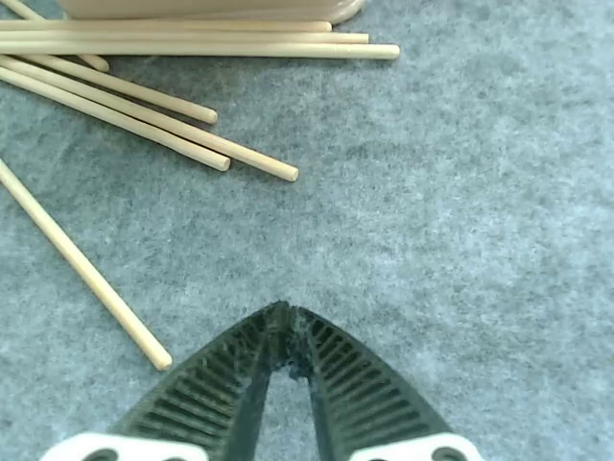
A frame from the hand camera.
Could you estimate how far the spot at (599,275) is from the camera? A rough figure will do. Reply in plain English.
=> 0.14 meters or so.
How far off is the spot at (524,299) from whoever took this picture? A rough figure will do. Reply in plain English.
=> I'd estimate 0.14 meters.
Tell me if the spot at (490,137) is farther away than the spot at (425,378).
=> Yes
Give the depth of the spot at (449,382) relative to the camera. A rough figure will do. Reply in plain English.
=> Roughly 0.14 meters.
